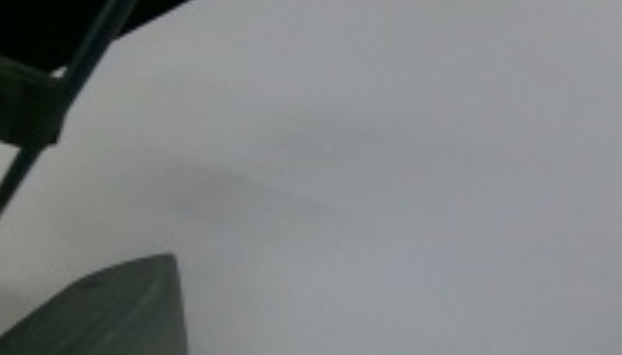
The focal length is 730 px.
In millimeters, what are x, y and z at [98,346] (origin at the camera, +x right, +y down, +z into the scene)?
(-20, 17, 76)

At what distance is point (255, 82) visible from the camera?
1.568ft

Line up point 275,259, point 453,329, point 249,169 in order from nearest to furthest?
point 453,329
point 275,259
point 249,169

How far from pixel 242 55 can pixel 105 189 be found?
152 millimetres

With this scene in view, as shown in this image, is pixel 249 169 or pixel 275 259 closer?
pixel 275 259

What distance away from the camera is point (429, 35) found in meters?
0.463

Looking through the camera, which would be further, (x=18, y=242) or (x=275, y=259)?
(x=18, y=242)

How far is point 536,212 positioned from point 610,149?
0.053 metres

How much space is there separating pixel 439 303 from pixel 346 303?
0.038 m

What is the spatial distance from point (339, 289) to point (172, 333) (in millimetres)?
203

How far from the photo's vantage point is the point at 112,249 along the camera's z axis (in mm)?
365

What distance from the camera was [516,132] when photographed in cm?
34.1

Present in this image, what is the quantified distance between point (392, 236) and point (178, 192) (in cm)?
13.2

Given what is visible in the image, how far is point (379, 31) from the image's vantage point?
0.489m

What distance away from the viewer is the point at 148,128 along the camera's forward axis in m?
0.466

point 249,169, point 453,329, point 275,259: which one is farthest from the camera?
point 249,169

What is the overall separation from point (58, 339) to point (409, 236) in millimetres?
237

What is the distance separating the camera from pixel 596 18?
415 millimetres

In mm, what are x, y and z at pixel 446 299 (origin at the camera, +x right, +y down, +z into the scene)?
(50, 45, 265)

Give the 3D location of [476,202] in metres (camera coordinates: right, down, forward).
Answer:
(0.071, 0.011, 0.307)

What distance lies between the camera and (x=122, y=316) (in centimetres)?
8.1

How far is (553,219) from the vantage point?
281 mm

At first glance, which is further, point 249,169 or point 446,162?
point 249,169
